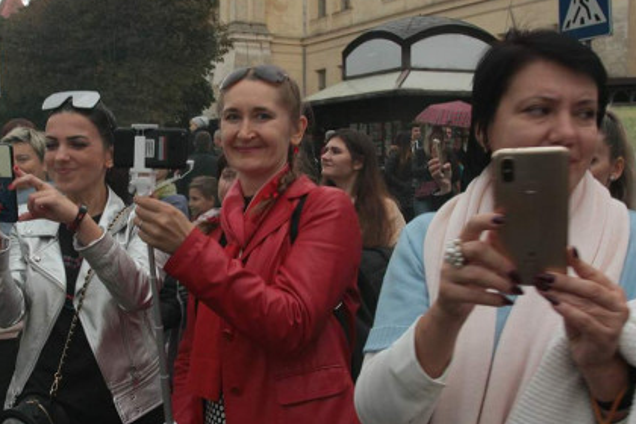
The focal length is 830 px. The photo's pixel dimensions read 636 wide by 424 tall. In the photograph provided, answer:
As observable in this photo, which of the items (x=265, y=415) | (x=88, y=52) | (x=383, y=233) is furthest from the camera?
(x=88, y=52)

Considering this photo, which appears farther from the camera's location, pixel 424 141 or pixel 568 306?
pixel 424 141

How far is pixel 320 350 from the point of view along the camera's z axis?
230 cm

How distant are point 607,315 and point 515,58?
0.57 metres

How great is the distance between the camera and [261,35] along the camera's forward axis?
146 ft

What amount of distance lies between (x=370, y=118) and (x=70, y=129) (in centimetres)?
1609

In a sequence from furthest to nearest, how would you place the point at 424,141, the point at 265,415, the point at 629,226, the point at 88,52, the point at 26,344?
the point at 88,52, the point at 424,141, the point at 26,344, the point at 265,415, the point at 629,226

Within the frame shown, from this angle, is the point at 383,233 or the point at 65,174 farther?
the point at 383,233

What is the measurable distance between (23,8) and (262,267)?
116 feet

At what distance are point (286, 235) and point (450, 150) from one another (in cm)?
1097

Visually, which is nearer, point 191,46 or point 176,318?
point 176,318

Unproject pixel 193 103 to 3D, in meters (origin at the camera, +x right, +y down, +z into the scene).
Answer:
(-5.19, -4.50, 34.02)

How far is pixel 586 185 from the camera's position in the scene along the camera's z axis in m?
1.67

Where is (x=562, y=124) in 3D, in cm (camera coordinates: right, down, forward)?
(45, -16, 161)

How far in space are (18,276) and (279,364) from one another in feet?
3.58

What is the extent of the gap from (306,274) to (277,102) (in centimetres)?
57

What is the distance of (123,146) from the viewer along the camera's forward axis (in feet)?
7.61

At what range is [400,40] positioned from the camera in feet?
54.0

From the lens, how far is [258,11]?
4460 cm

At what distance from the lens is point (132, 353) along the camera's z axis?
8.82 ft

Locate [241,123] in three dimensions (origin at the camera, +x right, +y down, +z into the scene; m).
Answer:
(-0.23, -0.26, 2.44)

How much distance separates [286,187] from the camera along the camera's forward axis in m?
2.42

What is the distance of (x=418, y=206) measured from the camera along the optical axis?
9897 mm
